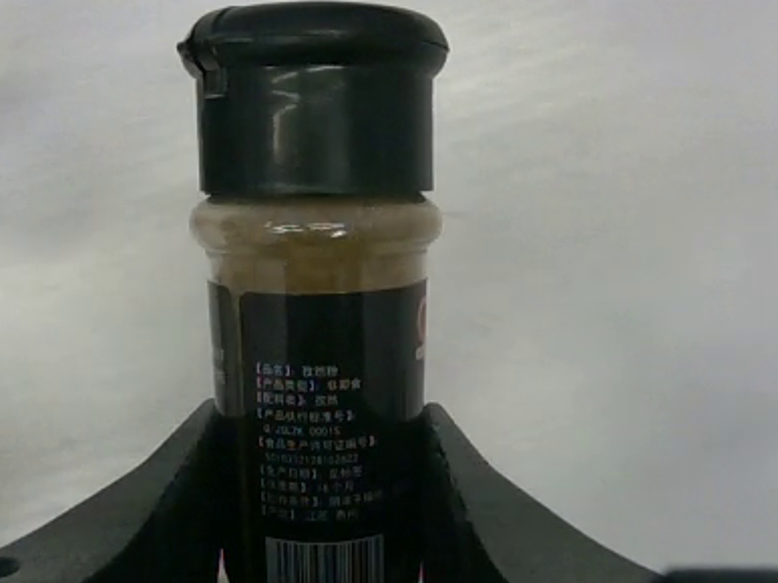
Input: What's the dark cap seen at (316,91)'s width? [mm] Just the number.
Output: 34
